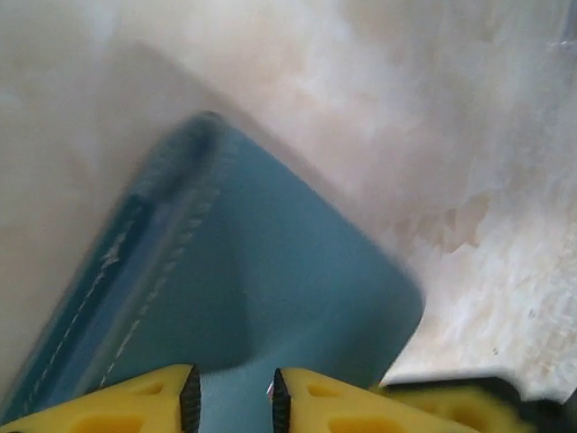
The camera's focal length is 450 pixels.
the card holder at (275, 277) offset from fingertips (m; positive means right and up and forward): +0.008, +0.018, +0.015
